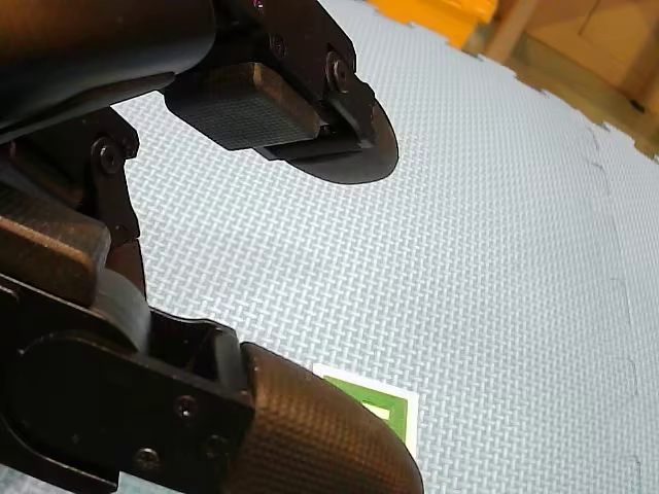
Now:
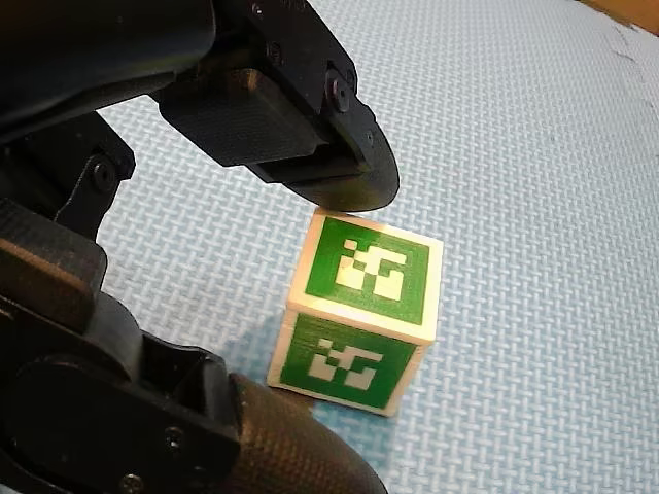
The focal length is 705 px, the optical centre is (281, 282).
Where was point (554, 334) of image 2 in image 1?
[519, 450]
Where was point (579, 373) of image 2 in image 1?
[537, 484]
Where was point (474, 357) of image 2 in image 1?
[452, 470]
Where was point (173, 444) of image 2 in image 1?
on the gripper
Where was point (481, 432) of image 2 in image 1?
out of view
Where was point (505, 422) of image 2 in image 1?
out of view
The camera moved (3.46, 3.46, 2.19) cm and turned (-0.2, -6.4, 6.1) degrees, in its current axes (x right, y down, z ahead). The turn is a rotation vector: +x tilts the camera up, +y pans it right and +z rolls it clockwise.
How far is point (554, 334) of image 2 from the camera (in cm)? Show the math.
Same point in image 1: (519, 450)
Lens distortion: too large to triangulate
Depth ≈ 21.2 cm
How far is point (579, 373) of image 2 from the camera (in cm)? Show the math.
Same point in image 1: (537, 484)
Lens distortion: too large to triangulate
Depth ≈ 20.3 cm
